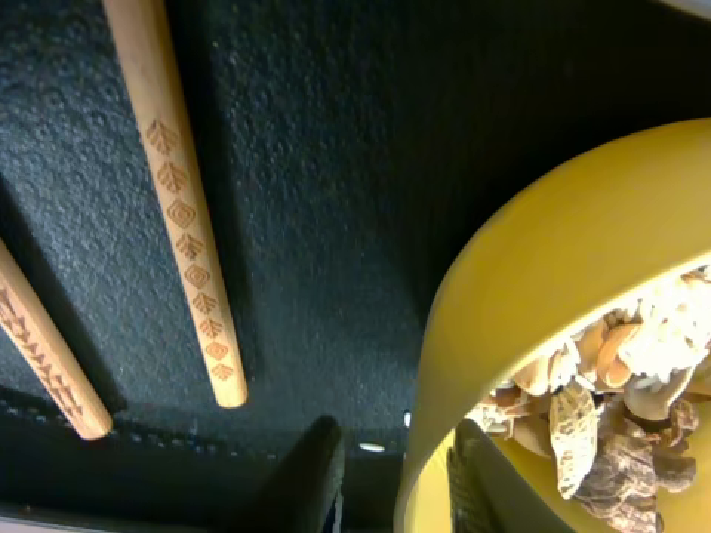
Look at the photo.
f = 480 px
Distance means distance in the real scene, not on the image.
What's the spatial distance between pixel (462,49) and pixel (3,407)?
0.141 metres
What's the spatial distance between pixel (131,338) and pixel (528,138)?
0.098 metres
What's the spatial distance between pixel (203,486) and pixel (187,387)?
0.047 metres
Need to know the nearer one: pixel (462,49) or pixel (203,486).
pixel (462,49)
